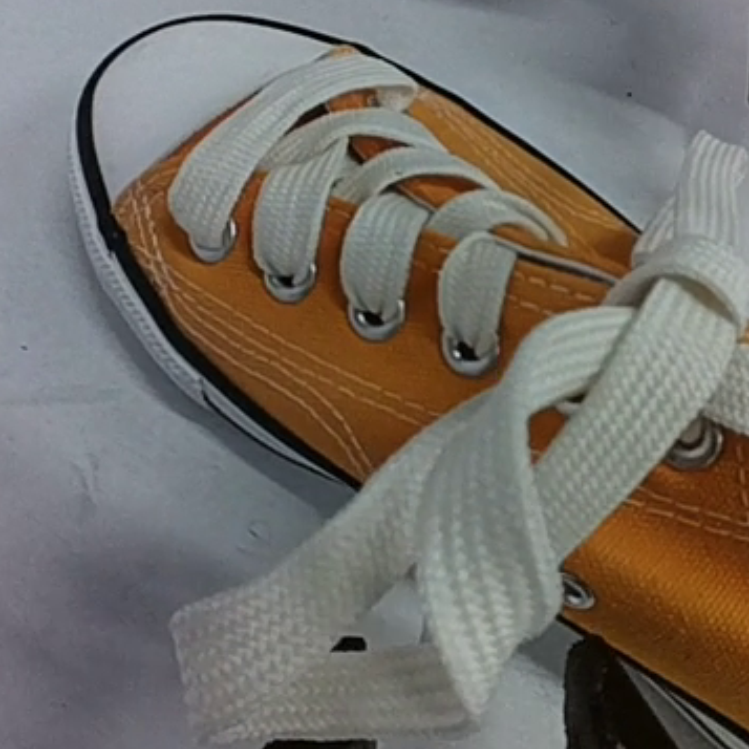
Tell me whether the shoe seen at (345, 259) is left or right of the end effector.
Left.

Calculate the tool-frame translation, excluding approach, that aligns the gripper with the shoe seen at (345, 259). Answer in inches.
0.8 inches to the left; 1.8 inches up.

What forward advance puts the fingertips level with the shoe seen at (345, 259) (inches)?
1.6 inches.

